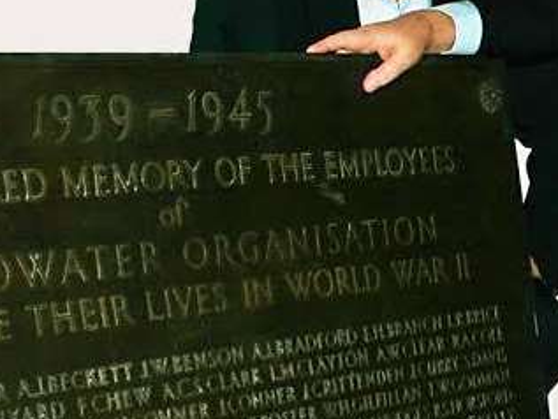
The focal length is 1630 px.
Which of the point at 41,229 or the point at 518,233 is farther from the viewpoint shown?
the point at 518,233

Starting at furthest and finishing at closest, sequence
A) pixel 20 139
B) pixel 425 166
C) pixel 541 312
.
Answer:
pixel 541 312 > pixel 425 166 > pixel 20 139

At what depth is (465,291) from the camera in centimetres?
233

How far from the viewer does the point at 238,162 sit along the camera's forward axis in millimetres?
2133

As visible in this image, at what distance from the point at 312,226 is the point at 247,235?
4.2 inches

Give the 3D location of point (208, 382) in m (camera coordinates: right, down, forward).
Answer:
(-0.09, 0.22, 2.05)

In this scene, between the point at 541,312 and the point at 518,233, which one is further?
the point at 541,312

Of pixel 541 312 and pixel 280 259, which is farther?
pixel 541 312

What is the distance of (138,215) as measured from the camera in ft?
6.66

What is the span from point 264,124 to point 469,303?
0.42m

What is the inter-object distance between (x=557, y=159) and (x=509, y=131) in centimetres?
67

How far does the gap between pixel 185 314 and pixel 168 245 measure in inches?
3.5

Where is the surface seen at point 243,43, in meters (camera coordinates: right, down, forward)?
(-0.06, -0.30, 3.00)

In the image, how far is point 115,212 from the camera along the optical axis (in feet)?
6.60

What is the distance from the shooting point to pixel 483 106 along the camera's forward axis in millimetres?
2424

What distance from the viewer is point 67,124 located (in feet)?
6.52

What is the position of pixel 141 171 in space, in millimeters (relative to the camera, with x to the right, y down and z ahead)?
(-170, -47, 2042)

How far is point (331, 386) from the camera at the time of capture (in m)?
2.16

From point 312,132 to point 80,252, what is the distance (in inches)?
15.9

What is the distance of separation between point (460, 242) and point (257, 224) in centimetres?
36

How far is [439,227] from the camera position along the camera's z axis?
91.6 inches

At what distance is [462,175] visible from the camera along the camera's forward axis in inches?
93.5

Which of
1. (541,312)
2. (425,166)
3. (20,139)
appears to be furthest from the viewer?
(541,312)
